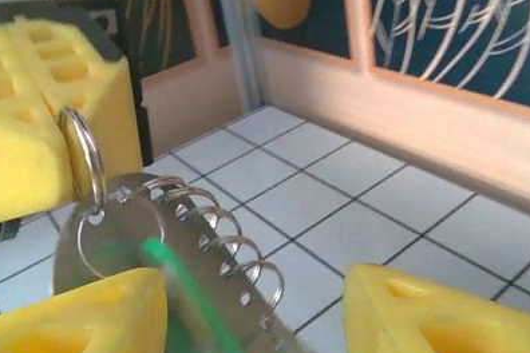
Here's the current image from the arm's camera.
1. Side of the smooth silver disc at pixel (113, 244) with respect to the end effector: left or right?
Left
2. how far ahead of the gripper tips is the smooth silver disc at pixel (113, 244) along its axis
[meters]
0.017 meters
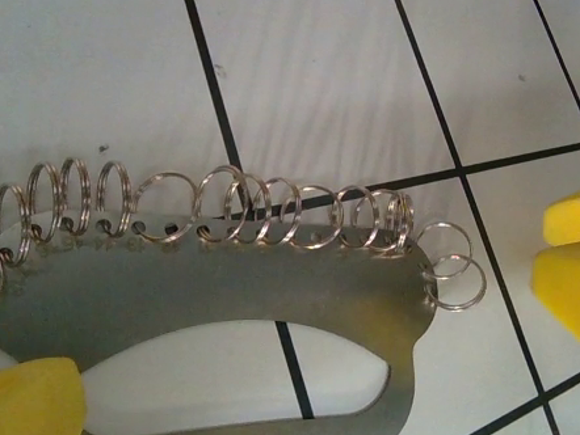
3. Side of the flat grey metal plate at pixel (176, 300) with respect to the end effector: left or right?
Left
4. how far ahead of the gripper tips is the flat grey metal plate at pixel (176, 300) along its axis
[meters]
0.060 meters
